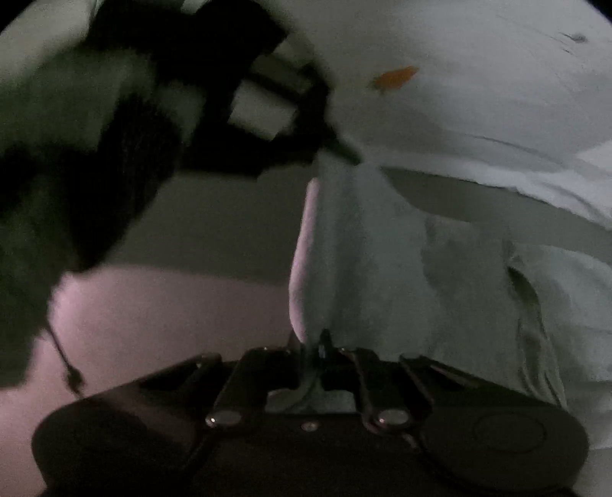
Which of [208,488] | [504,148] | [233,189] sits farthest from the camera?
[233,189]

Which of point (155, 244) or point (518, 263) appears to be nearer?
point (518, 263)

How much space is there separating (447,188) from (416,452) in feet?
1.424

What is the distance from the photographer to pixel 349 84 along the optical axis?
13.19 inches

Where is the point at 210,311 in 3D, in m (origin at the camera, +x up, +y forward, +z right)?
(-0.045, 0.257, -0.096)

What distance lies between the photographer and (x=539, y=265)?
0.258 meters

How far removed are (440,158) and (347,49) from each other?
207 mm

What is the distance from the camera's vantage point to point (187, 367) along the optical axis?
7.8 cm

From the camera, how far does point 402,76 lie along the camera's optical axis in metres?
0.299

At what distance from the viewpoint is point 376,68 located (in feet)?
0.996

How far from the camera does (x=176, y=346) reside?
0.229m

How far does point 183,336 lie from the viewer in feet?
0.776

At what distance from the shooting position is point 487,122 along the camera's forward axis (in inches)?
11.86

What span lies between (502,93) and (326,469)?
416 millimetres

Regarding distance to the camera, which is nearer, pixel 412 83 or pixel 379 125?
pixel 412 83

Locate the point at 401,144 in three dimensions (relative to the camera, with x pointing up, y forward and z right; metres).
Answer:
(0.176, 0.382, 0.134)

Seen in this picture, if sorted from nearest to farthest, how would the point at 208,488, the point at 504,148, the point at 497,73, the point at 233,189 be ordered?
1. the point at 208,488
2. the point at 497,73
3. the point at 504,148
4. the point at 233,189

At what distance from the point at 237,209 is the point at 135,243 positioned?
0.516 feet

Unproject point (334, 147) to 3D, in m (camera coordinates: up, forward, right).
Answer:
(0.073, 0.169, 0.015)

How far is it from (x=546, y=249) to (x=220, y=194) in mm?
480

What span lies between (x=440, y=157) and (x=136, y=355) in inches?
18.06

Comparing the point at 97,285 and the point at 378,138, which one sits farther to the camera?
the point at 378,138

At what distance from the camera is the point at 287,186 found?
425 millimetres
